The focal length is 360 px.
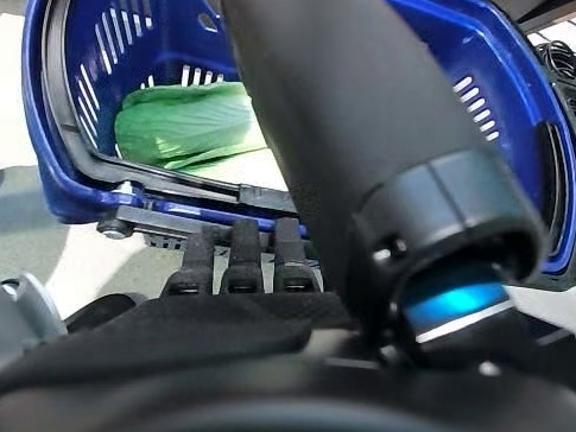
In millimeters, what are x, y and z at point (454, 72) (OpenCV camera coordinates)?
(201, -174, 433)

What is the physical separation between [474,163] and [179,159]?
386 millimetres

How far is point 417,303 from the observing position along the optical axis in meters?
0.06

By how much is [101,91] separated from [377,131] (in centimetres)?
34.6

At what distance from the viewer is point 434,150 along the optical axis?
2.22 inches

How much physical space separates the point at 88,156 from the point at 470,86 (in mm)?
411

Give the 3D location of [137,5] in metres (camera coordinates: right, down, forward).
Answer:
(-0.146, -0.205, 0.334)

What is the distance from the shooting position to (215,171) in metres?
0.41

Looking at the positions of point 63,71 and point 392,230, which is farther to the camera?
point 63,71

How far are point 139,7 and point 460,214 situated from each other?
0.39 meters

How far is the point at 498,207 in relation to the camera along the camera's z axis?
0.176 ft

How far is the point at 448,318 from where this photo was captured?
0.06 meters

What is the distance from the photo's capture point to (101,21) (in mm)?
298

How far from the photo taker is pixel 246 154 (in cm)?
42.7

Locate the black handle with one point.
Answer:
(188, 194)

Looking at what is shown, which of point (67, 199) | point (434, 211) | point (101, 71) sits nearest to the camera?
point (434, 211)

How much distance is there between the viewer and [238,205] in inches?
9.12

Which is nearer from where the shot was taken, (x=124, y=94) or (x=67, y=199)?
(x=67, y=199)
